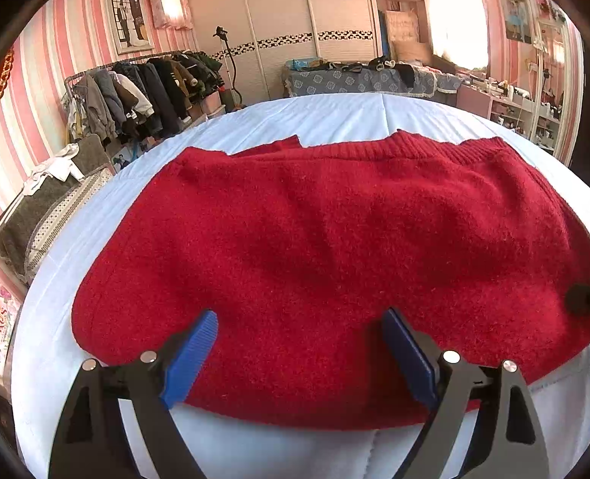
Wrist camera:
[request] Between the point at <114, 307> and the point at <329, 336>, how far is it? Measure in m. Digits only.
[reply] 0.135
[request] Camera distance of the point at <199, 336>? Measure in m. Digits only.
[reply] 0.089
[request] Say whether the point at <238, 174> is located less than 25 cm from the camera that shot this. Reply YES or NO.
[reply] YES
